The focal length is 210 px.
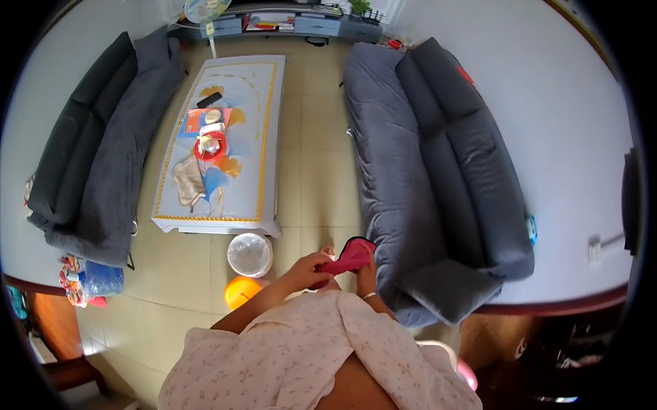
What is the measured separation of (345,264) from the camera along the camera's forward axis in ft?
1.654

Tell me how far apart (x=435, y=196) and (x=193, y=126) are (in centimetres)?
146.2

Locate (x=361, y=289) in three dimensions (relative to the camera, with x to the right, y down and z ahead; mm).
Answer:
(102, 214, 474)

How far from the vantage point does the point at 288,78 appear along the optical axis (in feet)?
5.952

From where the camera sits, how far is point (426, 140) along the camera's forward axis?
48.08 inches

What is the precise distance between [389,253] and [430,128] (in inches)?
33.74

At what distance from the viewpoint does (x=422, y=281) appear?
85.9 centimetres

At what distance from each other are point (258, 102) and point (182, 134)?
0.497 meters

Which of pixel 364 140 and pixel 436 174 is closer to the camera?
pixel 436 174

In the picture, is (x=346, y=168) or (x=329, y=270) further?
(x=346, y=168)

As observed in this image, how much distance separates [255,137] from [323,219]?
690mm

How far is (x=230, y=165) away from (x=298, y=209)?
606 millimetres

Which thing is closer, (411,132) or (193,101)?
(193,101)

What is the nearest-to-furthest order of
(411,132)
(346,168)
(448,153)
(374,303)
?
(374,303) < (448,153) < (411,132) < (346,168)

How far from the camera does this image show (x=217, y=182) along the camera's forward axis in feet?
3.090

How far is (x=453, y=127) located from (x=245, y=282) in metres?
1.510

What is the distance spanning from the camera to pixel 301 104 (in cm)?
170.7

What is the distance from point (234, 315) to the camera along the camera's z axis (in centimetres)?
35.9

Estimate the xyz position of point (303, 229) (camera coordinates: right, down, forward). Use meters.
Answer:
(-0.101, 0.182, 1.382)

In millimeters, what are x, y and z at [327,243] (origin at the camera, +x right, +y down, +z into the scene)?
(54, 269, 1346)

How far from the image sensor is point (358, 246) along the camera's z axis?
576mm

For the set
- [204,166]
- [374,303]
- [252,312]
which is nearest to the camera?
[252,312]

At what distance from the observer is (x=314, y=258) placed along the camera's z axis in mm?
475
